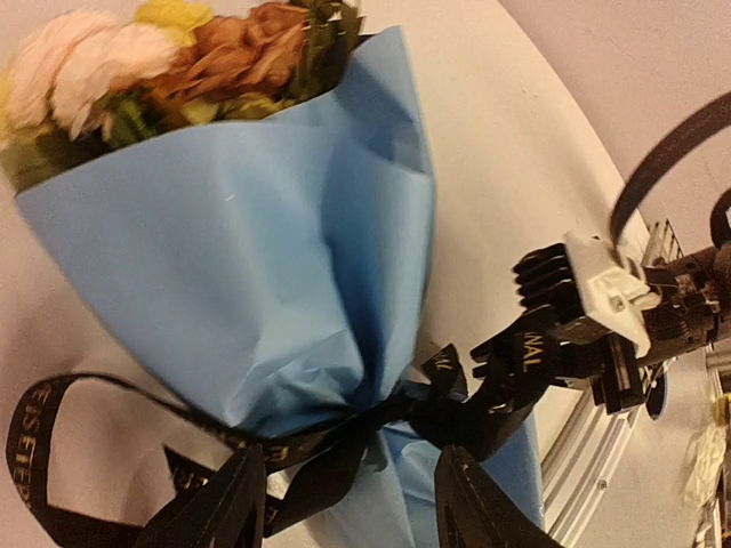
Question: If someone meant to list the ribbon at (383, 420) and the flowers at (171, 57) from left to right but mistakenly went right to left, which would they name first, the ribbon at (383, 420) or the flowers at (171, 57)? Answer in JSON.
Answer: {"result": "the ribbon"}

Question: To close the gap between the flowers at (171, 57) and the ribbon at (383, 420) by moving only the flowers at (171, 57), which way should the arm slide it in the image, right or left? Answer in JSON.
Answer: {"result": "right"}

